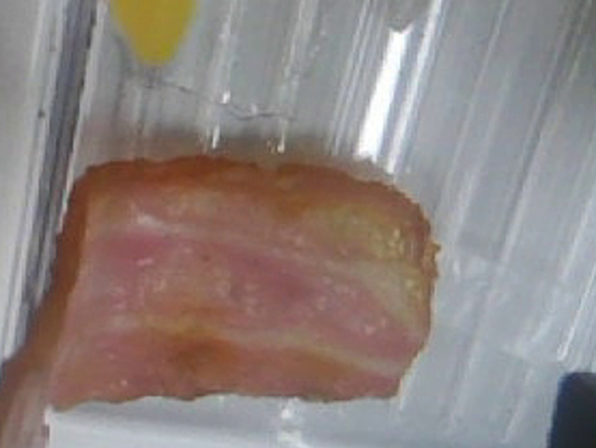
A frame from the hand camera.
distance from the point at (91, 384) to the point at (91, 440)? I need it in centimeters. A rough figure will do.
Looks like 2 cm.

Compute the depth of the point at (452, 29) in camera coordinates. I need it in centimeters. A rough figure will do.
It's 18 cm away.

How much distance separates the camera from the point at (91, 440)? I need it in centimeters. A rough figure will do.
Somewhere near 20 cm.

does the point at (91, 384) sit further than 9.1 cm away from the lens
yes

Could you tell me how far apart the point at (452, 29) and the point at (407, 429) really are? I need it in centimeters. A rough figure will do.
Close to 8 cm.

